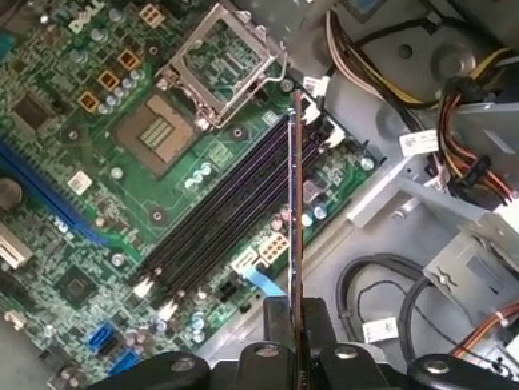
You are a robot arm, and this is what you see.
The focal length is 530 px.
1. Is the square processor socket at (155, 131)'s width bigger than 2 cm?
yes
